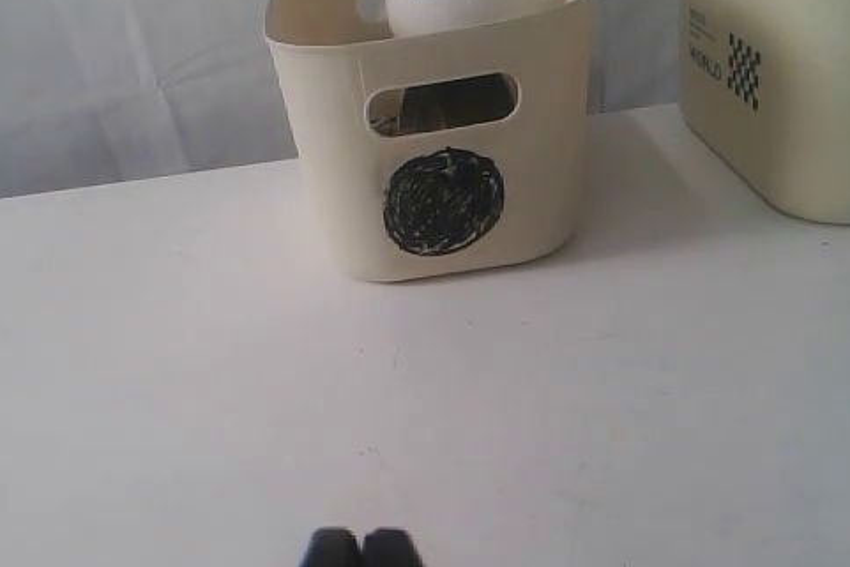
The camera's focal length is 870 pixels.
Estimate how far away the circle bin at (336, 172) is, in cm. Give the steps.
Real size ≈ 15.9 cm
Edge pixels: (290, 128), (585, 128)
Size in pixels = 585 − 290 = 295 px
Distance from the camera = focal length × real size / size in pixels = 870 × 15.9 / 295 = 46.9 cm
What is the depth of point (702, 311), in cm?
44.8
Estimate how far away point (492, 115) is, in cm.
45.5
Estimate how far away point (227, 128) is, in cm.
76.3
